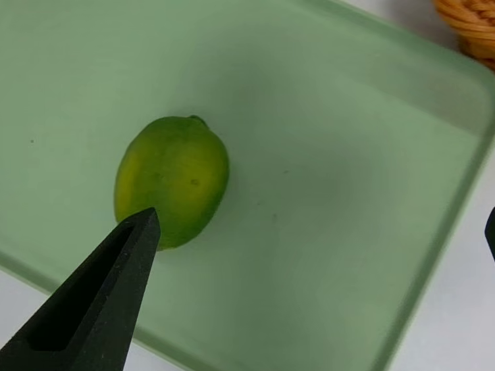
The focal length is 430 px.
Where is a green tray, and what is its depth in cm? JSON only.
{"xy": [352, 112], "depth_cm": 29.9}
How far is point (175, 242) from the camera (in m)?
0.26
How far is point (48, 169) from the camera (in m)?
0.30
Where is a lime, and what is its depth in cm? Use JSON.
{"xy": [174, 165], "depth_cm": 23.5}
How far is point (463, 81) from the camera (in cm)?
29.8
